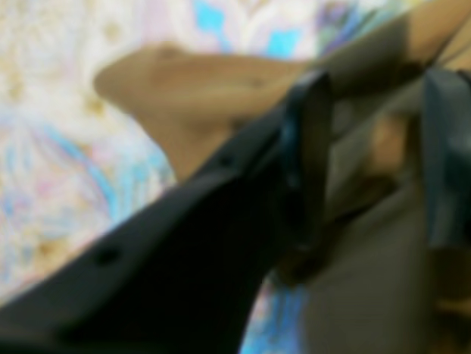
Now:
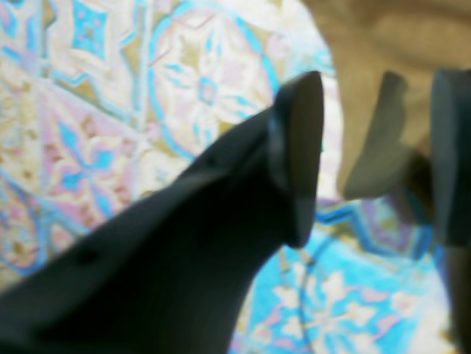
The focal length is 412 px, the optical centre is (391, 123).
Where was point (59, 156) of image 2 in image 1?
out of view
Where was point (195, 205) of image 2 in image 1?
on the gripper
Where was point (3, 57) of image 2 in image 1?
out of view
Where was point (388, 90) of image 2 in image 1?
hidden
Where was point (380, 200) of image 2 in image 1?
hidden
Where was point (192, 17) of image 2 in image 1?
out of view
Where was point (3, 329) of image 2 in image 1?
on the gripper
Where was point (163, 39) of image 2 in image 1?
out of view
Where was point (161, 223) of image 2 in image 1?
on the gripper
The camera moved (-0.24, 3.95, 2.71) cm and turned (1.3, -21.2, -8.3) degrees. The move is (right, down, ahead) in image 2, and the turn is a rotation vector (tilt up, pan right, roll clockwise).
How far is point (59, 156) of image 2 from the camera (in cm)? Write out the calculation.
Same point in image 1: out of view, so can't triangulate
Depth by eye ≈ 26.8 cm
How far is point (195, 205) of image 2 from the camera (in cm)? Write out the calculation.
Same point in image 1: it moves with the camera, so can't triangulate
Depth by eye ≈ 7.0 cm
